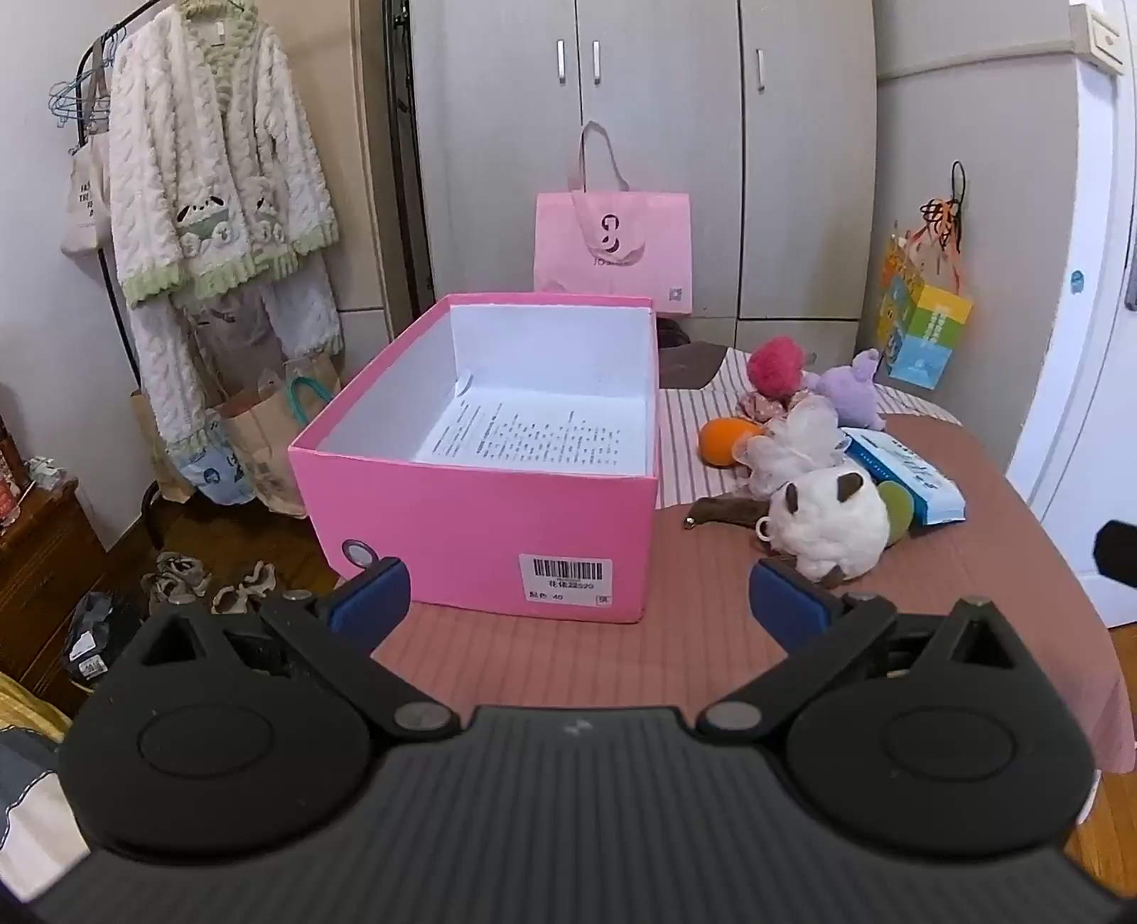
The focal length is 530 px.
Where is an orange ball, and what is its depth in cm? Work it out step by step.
Location: (720, 434)
Endpoints: (704, 461), (743, 418)
Span in pixels = √((743 - 704)² + (461 - 418)²) = 58 px
Physical span ≈ 4.7 cm
Distance = focal length × physical span / span in pixels = 530 × 4.7 / 58 = 42.9 cm
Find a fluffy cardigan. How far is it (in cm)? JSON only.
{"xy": [219, 190], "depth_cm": 77.0}
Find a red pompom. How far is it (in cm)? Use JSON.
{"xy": [775, 364], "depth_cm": 44.4}
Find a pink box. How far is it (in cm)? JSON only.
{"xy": [491, 453], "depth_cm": 46.0}
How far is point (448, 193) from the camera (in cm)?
104.4
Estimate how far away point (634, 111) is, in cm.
95.8
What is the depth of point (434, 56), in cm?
88.0
